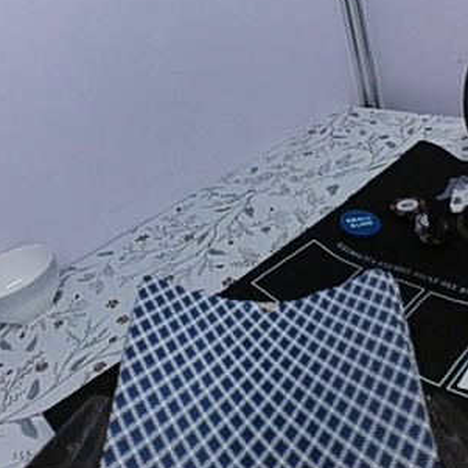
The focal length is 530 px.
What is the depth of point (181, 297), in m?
0.120
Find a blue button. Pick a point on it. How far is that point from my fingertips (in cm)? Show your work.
Where the fingertips would meet: at (268, 424), depth ~ 9.4 cm
Blue button: at (361, 224), depth ~ 60.4 cm
Forward = object depth - fingertip depth = 60.4 - 9.4 = 51.0 cm
Right of the fingertips ~ 11.0 cm
Down from the fingertips ~ 2.7 cm
Straight-line distance = sqrt(forward**2 + right**2 + down**2) = sqrt(51.0**2 + 11.0**2 + 2.7**2) = 52.2 cm
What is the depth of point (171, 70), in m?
0.758
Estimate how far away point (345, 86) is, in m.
1.013
